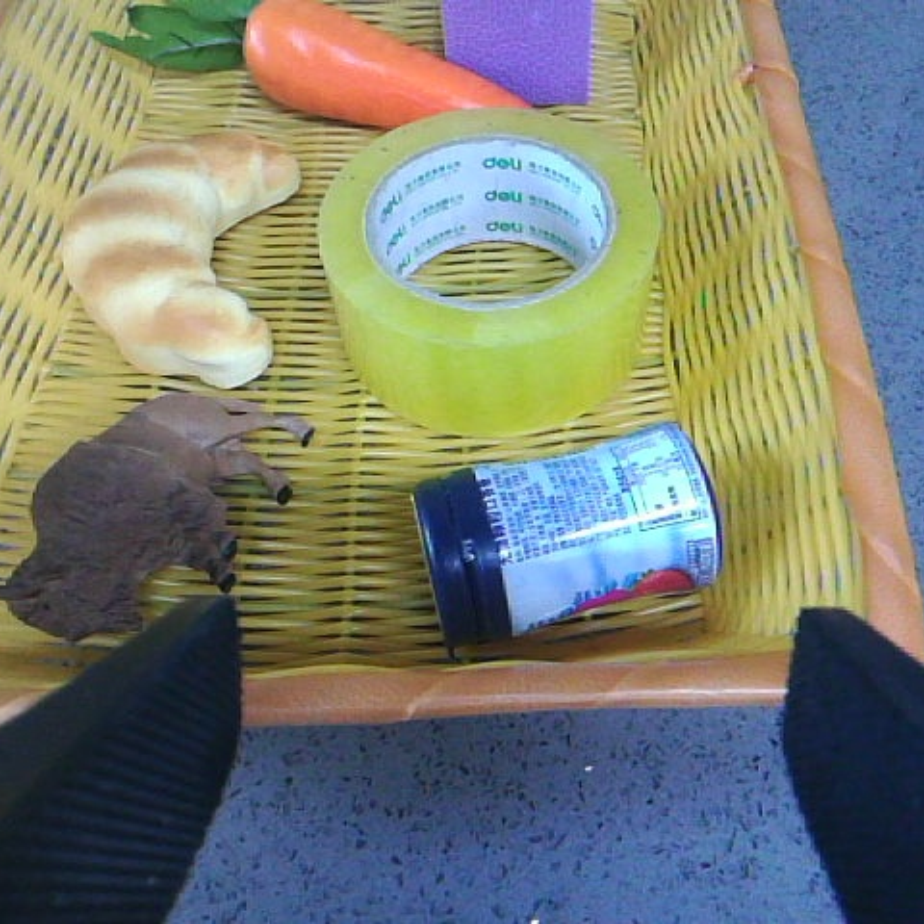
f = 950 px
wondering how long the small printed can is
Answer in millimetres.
Around 77 mm
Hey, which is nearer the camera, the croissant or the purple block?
The croissant
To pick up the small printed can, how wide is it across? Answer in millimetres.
Around 42 mm
